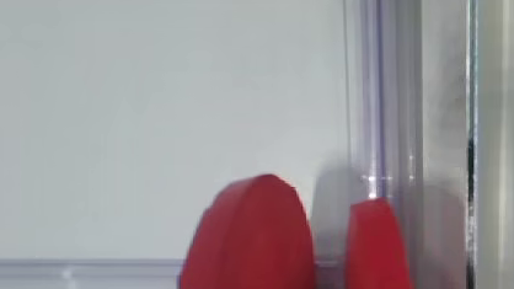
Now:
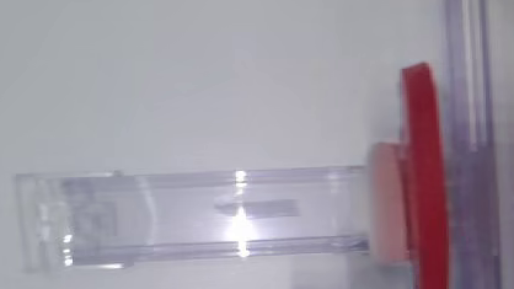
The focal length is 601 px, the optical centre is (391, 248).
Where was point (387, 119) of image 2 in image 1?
hidden
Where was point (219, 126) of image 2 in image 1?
[79, 204]
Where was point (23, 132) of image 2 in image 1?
out of view
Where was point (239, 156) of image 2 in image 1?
[102, 242]
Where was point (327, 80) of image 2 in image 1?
[207, 153]
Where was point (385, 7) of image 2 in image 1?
[279, 62]
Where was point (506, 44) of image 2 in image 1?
[435, 115]
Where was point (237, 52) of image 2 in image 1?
[99, 115]
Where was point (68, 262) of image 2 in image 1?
out of view
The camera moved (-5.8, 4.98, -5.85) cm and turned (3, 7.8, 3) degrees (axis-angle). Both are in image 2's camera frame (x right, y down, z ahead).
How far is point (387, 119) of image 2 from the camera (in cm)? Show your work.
Same point in image 1: hidden, so can't triangulate
Estimated depth: about 24.0 cm
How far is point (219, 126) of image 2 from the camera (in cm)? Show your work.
Same point in image 1: (79, 204)
Lens distortion: small
Corrected for the turn = (79, 204) rotated by (-3, -7.8, -3) degrees = (-34, 253)
Parallax in x = -34 - 219 = -253 px
Pixels from centre = -34 - 391 = -425 px
Depth = (focal length * move right - pixels from centre * move ahead) / parallax = (601 * (-5.8) - (-425) * (-5.85)) / (-253) = (-3485.8 - 2486.25) / (-253) = -5972.05 / (-253) = 23.6 cm
